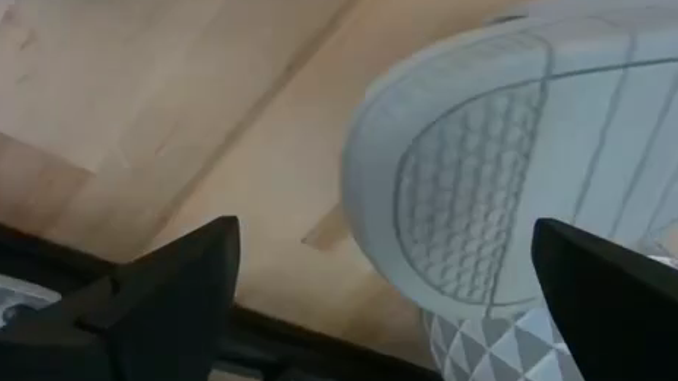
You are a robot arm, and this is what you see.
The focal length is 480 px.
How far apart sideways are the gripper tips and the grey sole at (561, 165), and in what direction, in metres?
Right: 0.048 metres.
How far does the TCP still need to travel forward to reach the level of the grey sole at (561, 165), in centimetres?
2.3 centimetres.
